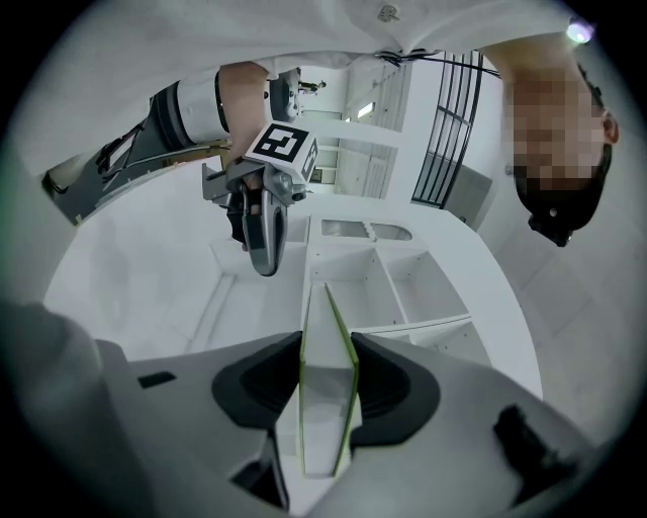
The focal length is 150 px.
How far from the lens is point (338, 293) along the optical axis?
777 mm

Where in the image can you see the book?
(326, 404)

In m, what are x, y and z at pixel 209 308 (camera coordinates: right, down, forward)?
(-0.555, 0.232, 0.610)

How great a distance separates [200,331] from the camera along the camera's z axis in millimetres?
522

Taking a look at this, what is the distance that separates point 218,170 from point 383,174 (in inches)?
91.86

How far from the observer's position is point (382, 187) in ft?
7.325

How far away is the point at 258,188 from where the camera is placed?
0.171 m

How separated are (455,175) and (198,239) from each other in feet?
11.720

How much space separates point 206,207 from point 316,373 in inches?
32.03

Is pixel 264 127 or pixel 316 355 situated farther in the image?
pixel 264 127

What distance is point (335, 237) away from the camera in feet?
2.352

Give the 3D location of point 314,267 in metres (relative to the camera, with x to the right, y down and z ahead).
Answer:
(-0.056, 0.042, 0.768)

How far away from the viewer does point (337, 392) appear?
7.6 cm

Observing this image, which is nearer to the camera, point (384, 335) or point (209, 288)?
point (384, 335)

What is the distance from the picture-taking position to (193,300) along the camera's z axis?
1.712 feet

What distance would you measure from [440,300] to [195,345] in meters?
1.112

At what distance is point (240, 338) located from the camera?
1.829ft

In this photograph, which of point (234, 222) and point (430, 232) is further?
point (430, 232)
